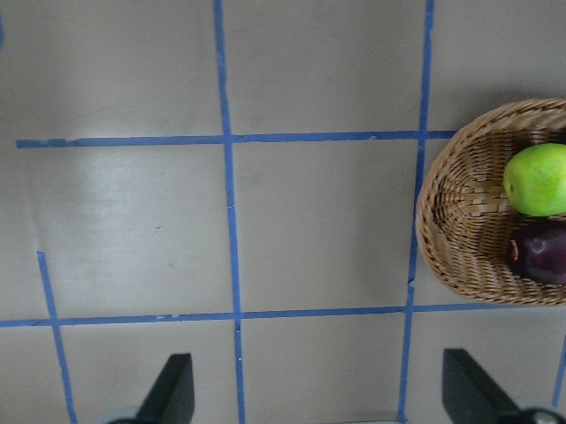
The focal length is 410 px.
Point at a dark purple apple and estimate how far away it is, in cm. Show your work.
Location: (537, 245)
Opposite edges: (535, 222), (535, 281)
Size in the image = 281 - 222 = 59 px
Physical size ~ 7.1 cm
Depth = focal length * physical size / size in the image = 410 * 7.1 / 59 = 49.3 cm
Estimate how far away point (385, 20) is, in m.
0.47
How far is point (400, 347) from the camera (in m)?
0.59
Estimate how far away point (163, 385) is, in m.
0.12
